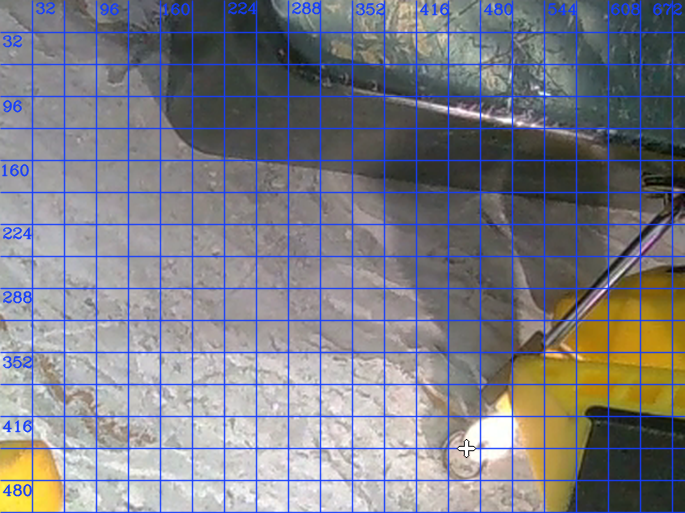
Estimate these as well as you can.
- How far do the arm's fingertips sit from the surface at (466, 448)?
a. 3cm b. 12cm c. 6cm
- b. 12cm
